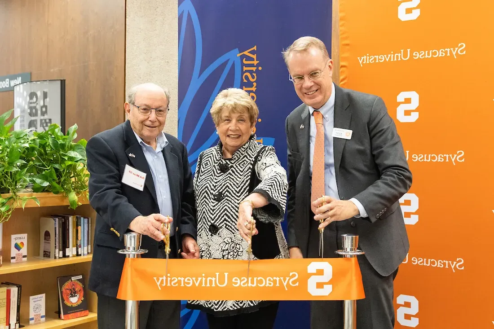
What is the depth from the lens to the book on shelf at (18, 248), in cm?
316.8
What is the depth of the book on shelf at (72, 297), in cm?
340.4
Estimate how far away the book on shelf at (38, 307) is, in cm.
325.8
